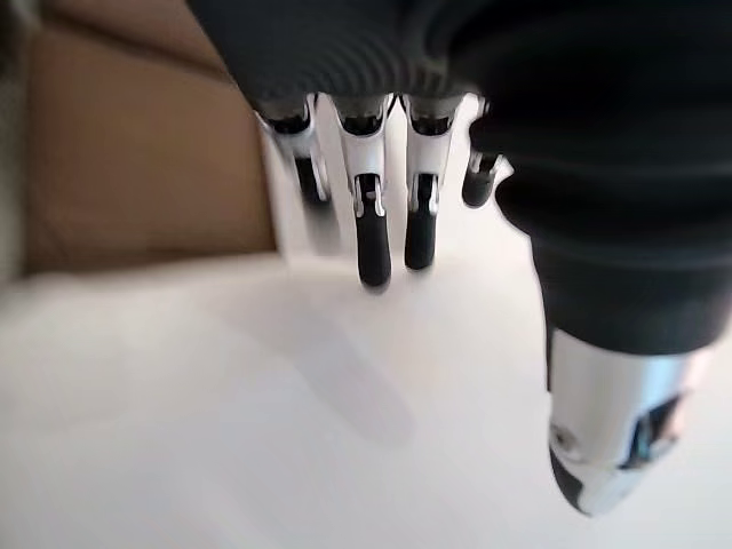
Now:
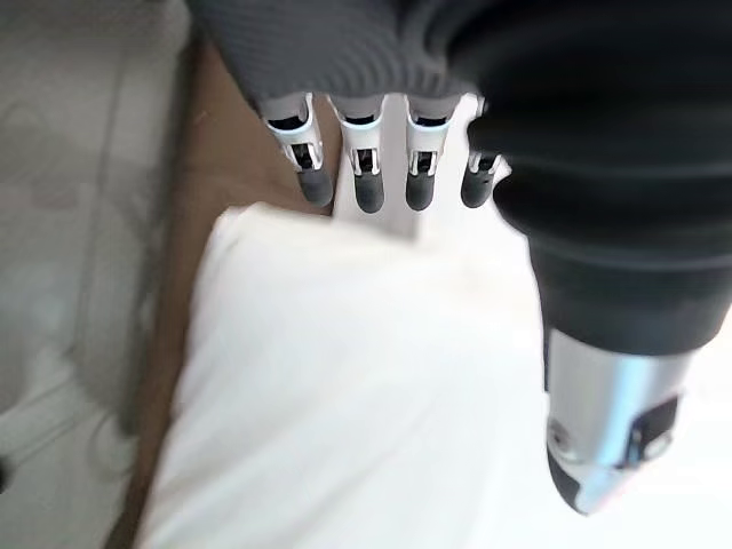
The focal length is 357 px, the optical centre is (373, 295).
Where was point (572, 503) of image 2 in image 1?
on the gripper
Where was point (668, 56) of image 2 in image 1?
on the gripper
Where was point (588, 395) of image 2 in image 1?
on the gripper
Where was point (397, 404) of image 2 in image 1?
out of view
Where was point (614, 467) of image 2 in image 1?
on the gripper
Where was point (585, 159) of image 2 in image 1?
on the gripper
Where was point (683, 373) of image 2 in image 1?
on the gripper
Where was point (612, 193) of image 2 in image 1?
on the gripper
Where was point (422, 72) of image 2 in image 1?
on the gripper
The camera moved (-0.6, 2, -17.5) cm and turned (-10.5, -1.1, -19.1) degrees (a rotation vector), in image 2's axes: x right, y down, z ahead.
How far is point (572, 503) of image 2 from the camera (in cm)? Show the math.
Match in image 1: it moves with the camera, so can't triangulate
Depth by eye ≈ 9.3 cm
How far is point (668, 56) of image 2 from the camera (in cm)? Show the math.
Match in image 1: it moves with the camera, so can't triangulate
Depth by eye ≈ 4.1 cm
